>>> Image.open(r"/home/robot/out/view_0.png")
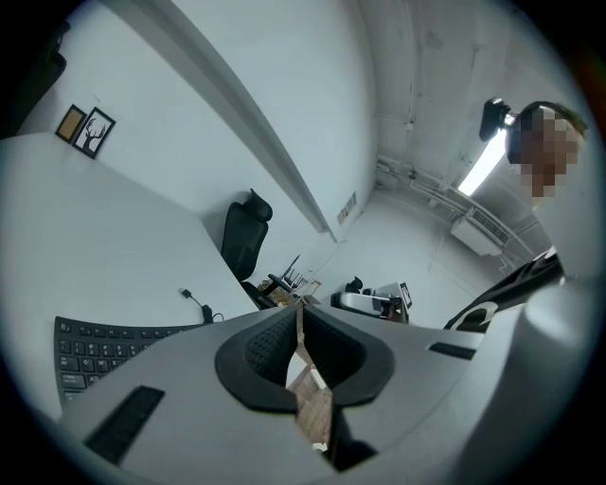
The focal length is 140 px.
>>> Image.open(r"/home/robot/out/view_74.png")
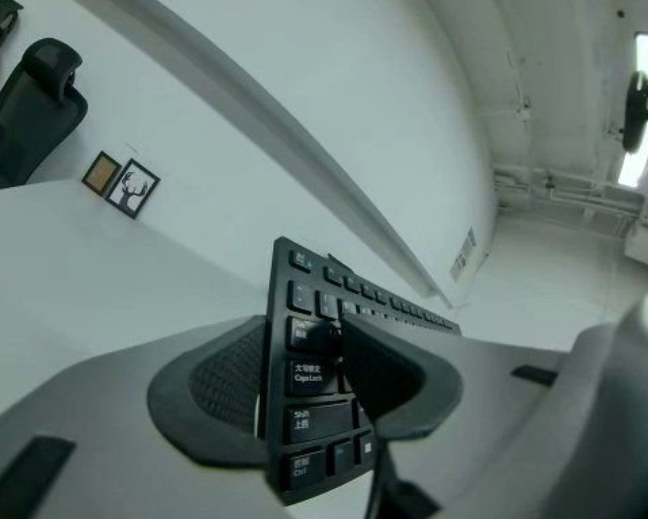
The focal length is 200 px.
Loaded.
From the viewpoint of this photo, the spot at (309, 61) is 0.6 m away.
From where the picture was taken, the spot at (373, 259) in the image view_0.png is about 2.4 m away.
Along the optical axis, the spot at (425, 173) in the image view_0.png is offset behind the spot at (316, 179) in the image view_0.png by 0.4 m.
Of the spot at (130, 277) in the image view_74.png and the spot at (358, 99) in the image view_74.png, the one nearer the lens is the spot at (130, 277) in the image view_74.png.
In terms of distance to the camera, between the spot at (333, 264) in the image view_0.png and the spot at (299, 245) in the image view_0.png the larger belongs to the spot at (333, 264) in the image view_0.png.
